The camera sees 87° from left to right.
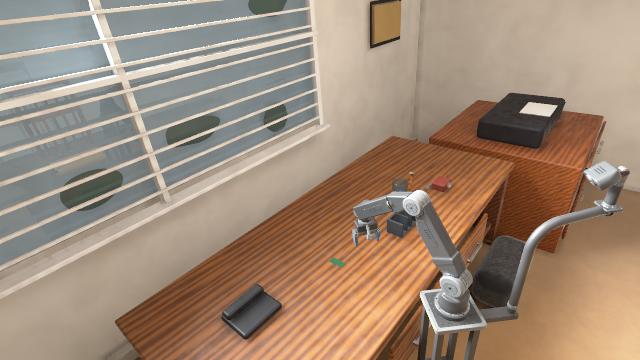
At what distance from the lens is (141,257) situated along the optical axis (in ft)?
7.105

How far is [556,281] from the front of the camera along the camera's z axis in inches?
98.23

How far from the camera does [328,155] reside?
338.1cm

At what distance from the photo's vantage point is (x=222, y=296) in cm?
164.4

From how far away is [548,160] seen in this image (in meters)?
2.475

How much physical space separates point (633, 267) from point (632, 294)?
1.014ft

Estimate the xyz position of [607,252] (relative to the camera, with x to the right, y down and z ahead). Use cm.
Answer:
(227.8, 57.4, 269.9)

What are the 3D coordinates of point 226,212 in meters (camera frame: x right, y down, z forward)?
(-0.712, 0.247, 2.592)

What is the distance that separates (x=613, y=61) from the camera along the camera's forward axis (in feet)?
10.048

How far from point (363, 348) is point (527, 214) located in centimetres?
206.0

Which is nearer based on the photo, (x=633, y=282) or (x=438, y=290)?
(x=438, y=290)

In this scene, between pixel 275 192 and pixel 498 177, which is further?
pixel 275 192

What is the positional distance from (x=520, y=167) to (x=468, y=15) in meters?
1.980

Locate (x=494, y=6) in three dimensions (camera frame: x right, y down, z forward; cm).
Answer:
(177.9, -176.9, 347.2)

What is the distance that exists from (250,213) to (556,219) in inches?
84.74

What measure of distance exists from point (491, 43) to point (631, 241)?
88.62 inches

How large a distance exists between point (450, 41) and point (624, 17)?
1.496m

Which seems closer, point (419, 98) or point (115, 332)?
point (115, 332)

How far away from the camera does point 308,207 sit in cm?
224.0

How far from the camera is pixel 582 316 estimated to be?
223.4cm

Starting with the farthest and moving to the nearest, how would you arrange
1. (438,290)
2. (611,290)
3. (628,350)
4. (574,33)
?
(574,33) > (611,290) > (628,350) > (438,290)

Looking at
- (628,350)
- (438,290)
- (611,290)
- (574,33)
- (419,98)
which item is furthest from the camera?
(419,98)

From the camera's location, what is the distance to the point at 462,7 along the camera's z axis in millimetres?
3666
